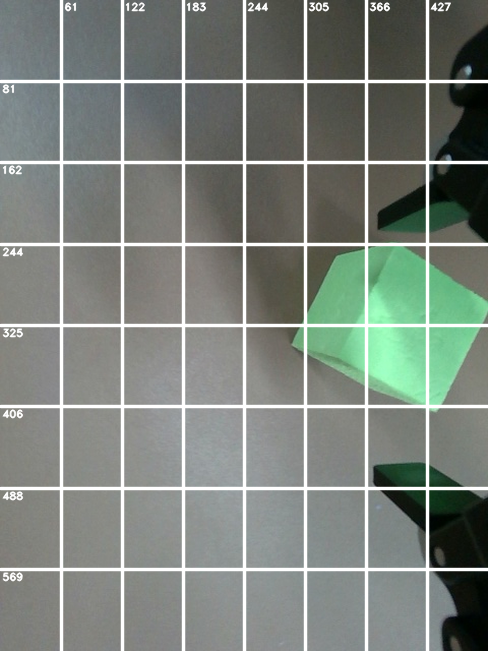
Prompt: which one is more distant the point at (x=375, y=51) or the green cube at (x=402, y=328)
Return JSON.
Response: {"estimate": "point at (x=375, y=51)"}

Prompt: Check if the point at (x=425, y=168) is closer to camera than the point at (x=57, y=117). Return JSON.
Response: {"estimate": false}

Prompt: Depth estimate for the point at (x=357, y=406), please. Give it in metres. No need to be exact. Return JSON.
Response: {"estimate_m": 0.24}

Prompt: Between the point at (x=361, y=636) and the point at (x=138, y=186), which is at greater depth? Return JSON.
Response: {"estimate": "point at (x=361, y=636)"}

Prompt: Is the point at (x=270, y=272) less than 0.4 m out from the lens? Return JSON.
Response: {"estimate": true}

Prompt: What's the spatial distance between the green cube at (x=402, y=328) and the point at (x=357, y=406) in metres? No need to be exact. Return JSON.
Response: {"estimate_m": 0.08}

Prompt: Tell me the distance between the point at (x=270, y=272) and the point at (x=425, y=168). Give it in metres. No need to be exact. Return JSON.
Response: {"estimate_m": 0.12}

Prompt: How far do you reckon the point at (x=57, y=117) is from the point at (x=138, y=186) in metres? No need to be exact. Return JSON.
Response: {"estimate_m": 0.05}

